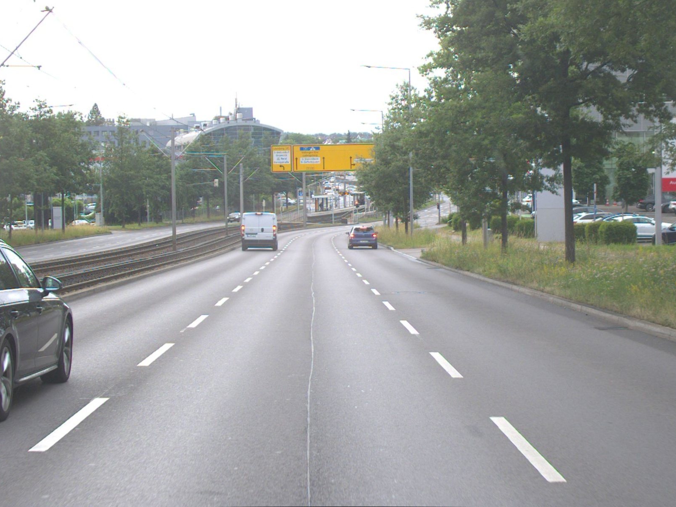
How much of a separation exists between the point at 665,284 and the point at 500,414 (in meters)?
14.1

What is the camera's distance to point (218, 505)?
795 cm

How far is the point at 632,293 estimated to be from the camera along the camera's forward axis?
80.3ft

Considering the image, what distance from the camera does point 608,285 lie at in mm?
27836

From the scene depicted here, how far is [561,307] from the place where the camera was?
2688 cm

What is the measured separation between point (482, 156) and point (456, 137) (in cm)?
616

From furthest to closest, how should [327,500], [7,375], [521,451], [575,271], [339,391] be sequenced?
[575,271] → [339,391] → [7,375] → [521,451] → [327,500]

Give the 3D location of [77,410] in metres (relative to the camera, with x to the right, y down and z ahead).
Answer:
(-2.13, 1.28, 11.84)

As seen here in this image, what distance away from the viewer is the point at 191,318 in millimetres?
23696

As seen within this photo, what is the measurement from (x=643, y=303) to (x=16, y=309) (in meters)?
13.8

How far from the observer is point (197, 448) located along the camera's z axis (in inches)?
390

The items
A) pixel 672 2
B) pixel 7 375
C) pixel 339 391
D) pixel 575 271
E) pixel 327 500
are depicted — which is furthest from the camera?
pixel 575 271

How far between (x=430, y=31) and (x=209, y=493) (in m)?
29.2

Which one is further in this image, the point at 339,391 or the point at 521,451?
the point at 339,391

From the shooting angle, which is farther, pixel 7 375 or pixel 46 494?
pixel 7 375

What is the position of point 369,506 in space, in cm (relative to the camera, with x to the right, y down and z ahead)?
(17, 137, 789)

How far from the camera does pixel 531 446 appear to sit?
33.2ft

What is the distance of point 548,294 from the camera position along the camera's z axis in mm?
30815

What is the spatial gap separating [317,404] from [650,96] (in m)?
26.4

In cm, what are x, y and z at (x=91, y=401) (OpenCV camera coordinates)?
(-213, 128, 1254)

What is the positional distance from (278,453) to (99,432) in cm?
169

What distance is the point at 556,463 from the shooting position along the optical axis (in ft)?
31.0
